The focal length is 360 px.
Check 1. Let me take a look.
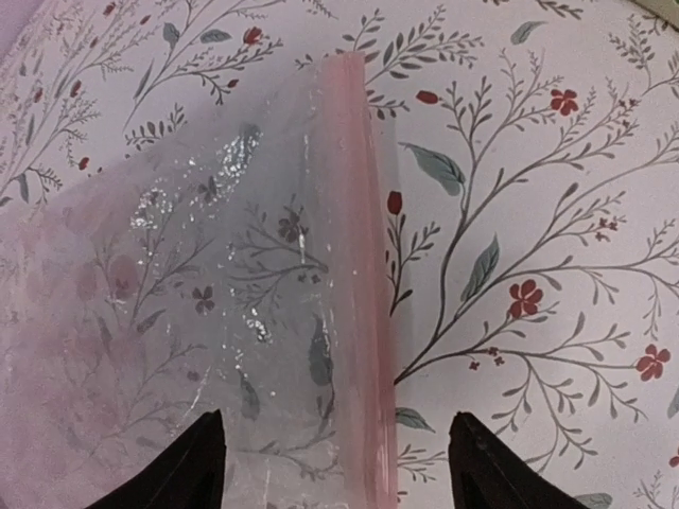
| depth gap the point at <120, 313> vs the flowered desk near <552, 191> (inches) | 2.3 |
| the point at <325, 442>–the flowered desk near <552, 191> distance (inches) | 5.8 |
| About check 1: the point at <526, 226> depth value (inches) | 5.2 |
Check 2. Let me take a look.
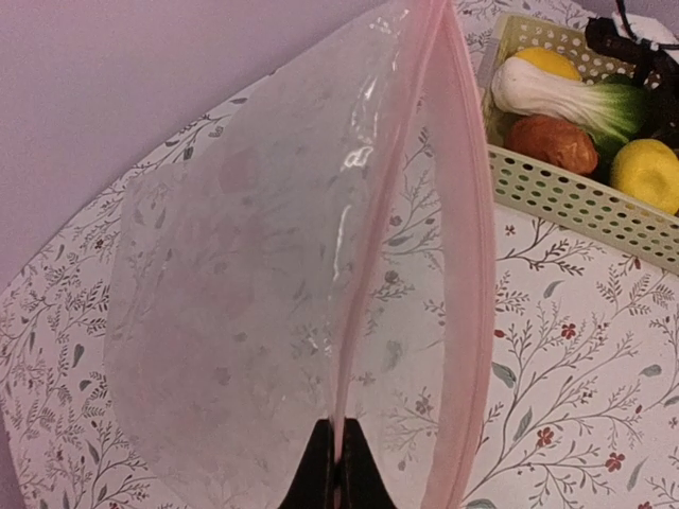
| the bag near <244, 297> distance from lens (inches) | 13.1 |
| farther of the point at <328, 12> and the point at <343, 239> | point at <328, 12> |
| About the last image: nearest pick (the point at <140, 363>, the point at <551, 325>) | point at <551, 325> |
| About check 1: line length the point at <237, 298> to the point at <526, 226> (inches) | 5.2 |
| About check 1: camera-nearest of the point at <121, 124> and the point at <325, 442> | point at <325, 442> |
